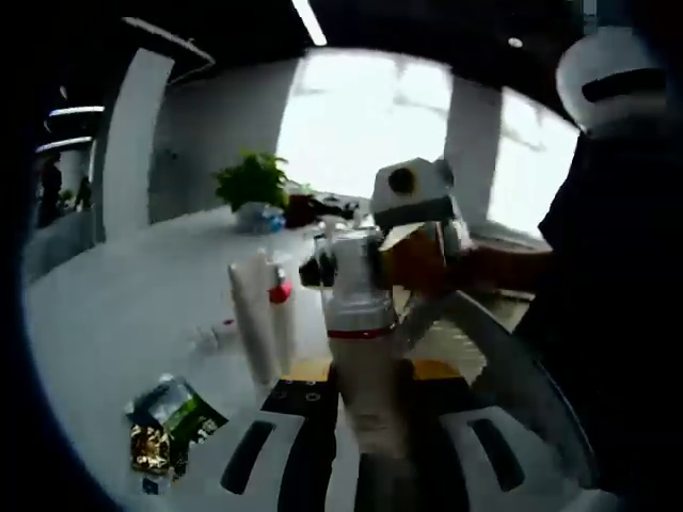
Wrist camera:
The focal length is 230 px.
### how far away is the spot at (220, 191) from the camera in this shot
827 mm or so.

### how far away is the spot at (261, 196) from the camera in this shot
872 mm or so.

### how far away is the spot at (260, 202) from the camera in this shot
878 mm or so.

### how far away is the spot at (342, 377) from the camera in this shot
90 mm or so.

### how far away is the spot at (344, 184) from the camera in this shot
2152 mm or so.

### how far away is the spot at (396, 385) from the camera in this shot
90 mm or so.

